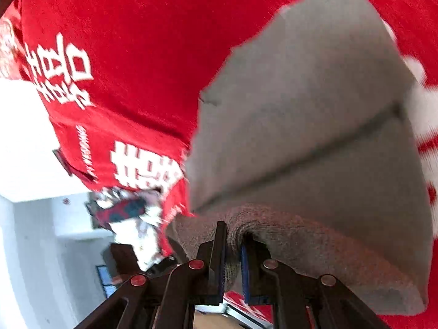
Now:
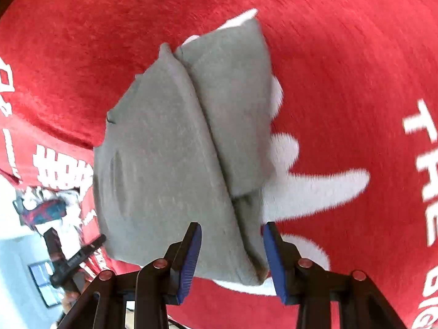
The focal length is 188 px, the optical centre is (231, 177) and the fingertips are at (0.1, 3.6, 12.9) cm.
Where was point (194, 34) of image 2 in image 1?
[284, 4]
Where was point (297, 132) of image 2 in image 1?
[415, 54]
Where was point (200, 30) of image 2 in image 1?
[290, 0]
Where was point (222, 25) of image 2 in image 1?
out of view
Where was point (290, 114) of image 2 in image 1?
[405, 43]
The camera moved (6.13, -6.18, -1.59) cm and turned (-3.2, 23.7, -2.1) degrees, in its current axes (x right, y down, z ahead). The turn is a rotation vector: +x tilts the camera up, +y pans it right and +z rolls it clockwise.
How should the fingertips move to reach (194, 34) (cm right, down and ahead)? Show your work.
Match in image 1: (284, 4)
Lens distortion: too large to triangulate
Depth ≈ 18.9 cm
Right of the camera ≈ -4.9 cm
Down from the camera ≈ -18.7 cm
From the fingertips = (right, down, depth) - fingertips = (-4.9, -18.7, 18.9) - (0.1, 3.6, 12.9) = (-5.0, -22.3, 6.0) cm
Between the fingers? no
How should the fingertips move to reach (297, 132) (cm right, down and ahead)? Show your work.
Match in image 1: (415, 54)
Lens distortion: too large to triangulate
Depth ≈ 12.6 cm
Right of the camera ≈ 4.7 cm
Down from the camera ≈ -3.3 cm
From the fingertips = (right, down, depth) - fingertips = (4.7, -3.3, 12.6) - (0.1, 3.6, 12.9) = (4.6, -6.9, -0.3) cm
Between the fingers? no
